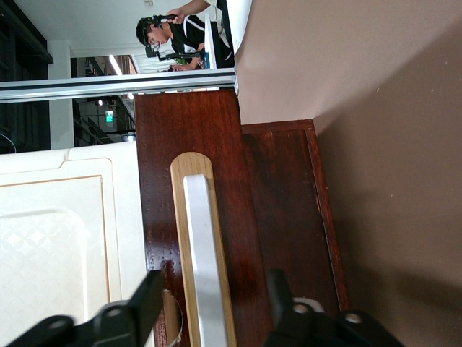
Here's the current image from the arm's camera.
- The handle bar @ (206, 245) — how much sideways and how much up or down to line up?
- 0.3 cm to the left, then 1.5 cm up
